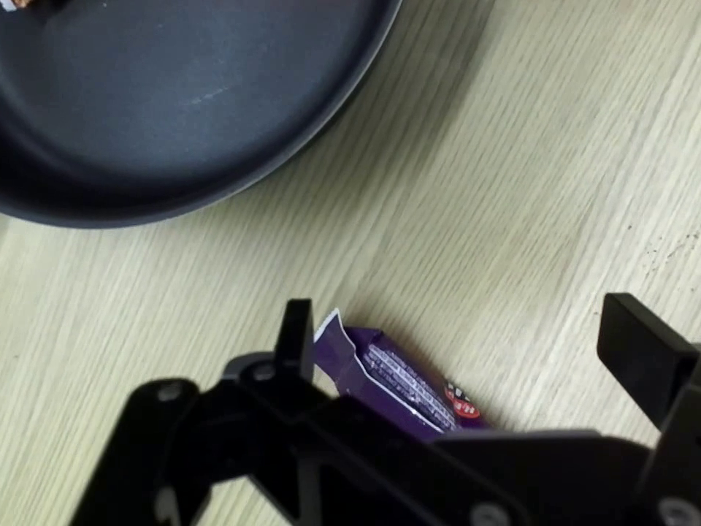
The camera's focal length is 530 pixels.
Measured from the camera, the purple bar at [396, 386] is 24.0 cm away.
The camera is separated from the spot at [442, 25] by 25.3 cm.
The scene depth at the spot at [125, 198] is 26.5 cm.
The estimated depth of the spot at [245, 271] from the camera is 27.9 cm.
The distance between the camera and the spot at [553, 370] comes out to 25.5 cm.
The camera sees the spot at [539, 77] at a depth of 24.7 cm.
